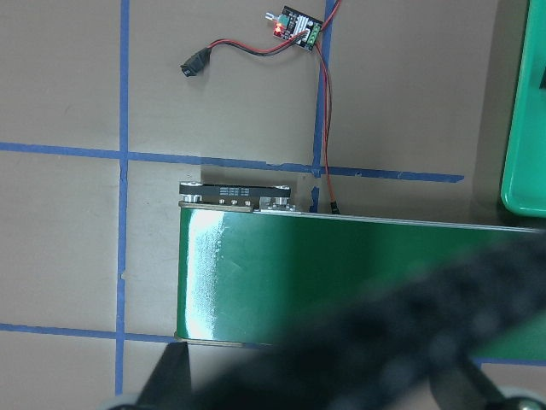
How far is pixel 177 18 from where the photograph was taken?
18.43 inches

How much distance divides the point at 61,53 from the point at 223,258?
0.315 metres

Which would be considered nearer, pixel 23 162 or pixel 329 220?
pixel 329 220

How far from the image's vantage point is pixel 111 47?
0.473m

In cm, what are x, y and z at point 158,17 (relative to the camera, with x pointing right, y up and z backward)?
(-13.9, 22.4, -46.8)

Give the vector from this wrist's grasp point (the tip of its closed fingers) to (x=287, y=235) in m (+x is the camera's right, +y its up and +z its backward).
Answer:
(0.001, 0.026, -0.272)

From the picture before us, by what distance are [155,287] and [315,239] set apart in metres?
0.227

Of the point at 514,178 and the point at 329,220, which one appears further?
the point at 514,178

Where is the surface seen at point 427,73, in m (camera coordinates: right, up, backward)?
(0.185, 0.161, -0.479)

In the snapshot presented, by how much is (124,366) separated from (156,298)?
10.7cm

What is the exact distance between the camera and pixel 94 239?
0.507m

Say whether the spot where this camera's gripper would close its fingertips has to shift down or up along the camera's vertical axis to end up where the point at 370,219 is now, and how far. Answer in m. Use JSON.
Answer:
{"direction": "up", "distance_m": 0.043}

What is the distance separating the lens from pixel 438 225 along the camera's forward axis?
429 millimetres

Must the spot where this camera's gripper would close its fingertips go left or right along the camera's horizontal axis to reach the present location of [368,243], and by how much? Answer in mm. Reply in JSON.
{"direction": "right", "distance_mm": 90}

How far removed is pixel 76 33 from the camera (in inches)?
18.55

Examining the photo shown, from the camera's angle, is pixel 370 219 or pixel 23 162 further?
pixel 23 162

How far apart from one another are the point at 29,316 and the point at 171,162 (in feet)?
0.924

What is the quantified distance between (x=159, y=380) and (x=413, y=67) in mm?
467

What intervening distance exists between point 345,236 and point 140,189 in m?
0.260

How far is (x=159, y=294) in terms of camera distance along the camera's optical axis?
518 millimetres

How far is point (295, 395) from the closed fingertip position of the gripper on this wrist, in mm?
22

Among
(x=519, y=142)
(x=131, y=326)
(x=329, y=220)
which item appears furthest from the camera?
(x=131, y=326)

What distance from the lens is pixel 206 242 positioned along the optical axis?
1.422ft

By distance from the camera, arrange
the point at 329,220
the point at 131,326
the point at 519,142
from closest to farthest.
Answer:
1. the point at 329,220
2. the point at 519,142
3. the point at 131,326

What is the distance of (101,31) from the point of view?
47.1 cm

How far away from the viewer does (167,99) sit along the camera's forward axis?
48.2 cm

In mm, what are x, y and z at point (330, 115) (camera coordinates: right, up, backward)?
(68, 111, -485)
